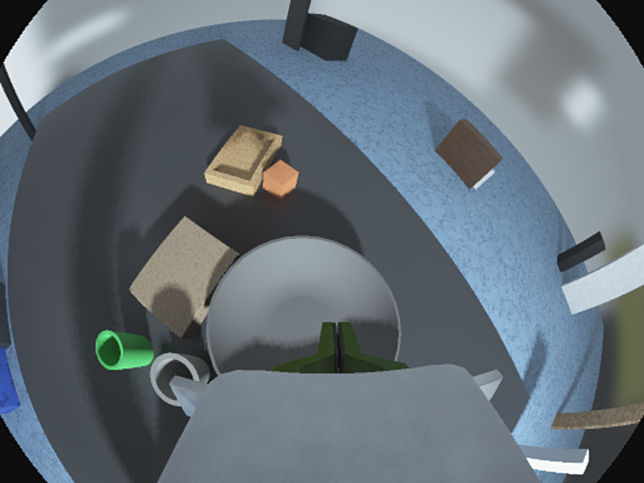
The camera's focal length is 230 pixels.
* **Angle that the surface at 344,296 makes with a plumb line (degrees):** 61
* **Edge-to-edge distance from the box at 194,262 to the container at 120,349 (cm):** 3.5
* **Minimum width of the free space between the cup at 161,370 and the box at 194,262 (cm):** 1.5
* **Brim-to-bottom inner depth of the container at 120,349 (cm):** 6.0
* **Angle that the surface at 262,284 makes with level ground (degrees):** 34
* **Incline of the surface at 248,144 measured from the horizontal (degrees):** 1
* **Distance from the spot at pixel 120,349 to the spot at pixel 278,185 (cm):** 27.0
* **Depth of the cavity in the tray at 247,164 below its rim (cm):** 1.2
